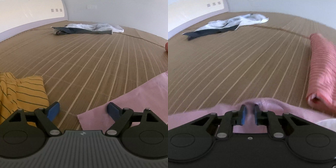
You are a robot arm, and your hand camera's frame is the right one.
Straight-line distance, the red striped garment located at <328, 71> to the spot at pixel <293, 96>: 93 millimeters.
Of the red striped garment located at <328, 71> and the spot at pixel <278, 40>, the one nearer the lens is the red striped garment located at <328, 71>.
The distance between the lens and the spot at pixel <208, 106> is 171 millimeters.
Measured in 3D, the distance from the spot at pixel <330, 107> to the spot at pixel <301, 78> is 95 millimeters.
Judging by eye, the spot at pixel <293, 96> is 169 millimeters from the camera.
The spot at pixel <301, 78> lies at roughly 199 millimeters from the camera.
Of the spot at pixel <330, 107> and the spot at pixel <252, 81>, the more remote from the camera is the spot at pixel <252, 81>.
From where the picture was taken, the spot at pixel <329, 93> is about 130 millimeters away.
